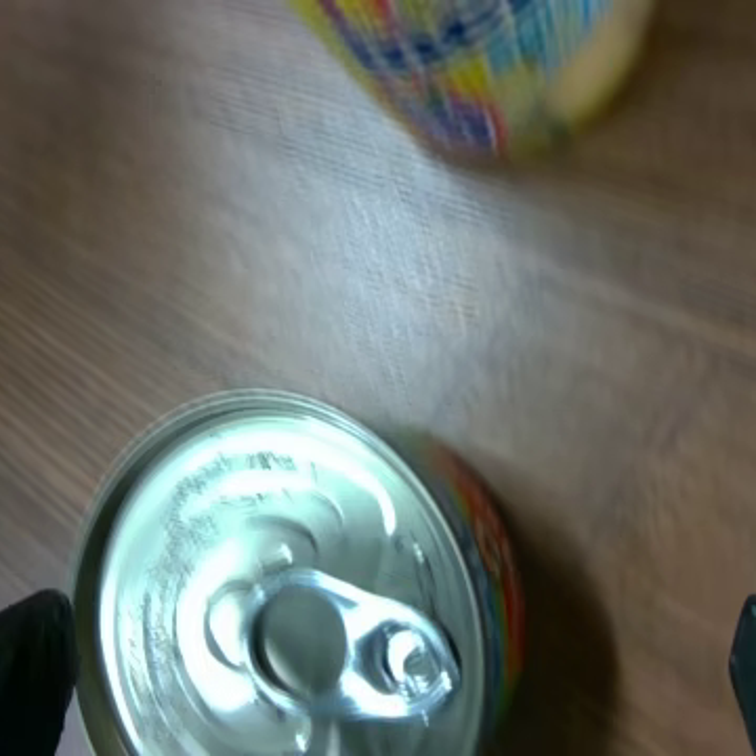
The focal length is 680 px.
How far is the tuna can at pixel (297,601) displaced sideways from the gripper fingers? About 0.017 m left.
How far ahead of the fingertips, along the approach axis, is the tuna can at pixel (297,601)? About 0.009 m.
